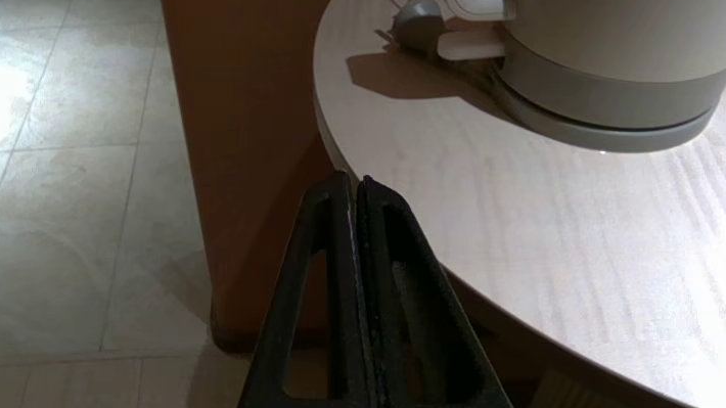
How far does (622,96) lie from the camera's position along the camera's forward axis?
1.293 feet

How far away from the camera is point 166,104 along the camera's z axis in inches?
69.70

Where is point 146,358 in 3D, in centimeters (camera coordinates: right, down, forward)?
(-40.5, 28.7, 119.5)

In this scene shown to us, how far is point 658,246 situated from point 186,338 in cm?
102.7

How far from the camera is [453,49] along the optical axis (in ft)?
1.395

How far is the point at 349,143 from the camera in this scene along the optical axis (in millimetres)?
415

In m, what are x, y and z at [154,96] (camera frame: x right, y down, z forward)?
(-0.579, -0.297, 1.797)

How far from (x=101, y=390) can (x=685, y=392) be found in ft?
3.510

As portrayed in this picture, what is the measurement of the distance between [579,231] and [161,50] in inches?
71.66

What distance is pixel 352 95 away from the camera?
0.452 metres

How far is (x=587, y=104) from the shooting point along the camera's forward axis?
15.86 inches

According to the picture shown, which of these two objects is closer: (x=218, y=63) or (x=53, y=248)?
(x=218, y=63)

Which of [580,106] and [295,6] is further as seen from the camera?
[295,6]

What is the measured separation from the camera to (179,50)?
79.4cm

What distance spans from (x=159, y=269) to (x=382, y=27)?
3.226 ft

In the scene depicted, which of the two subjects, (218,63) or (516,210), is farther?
(218,63)

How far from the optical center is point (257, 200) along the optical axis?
0.985 m

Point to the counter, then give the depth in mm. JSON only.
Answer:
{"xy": [662, 263], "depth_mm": 356}
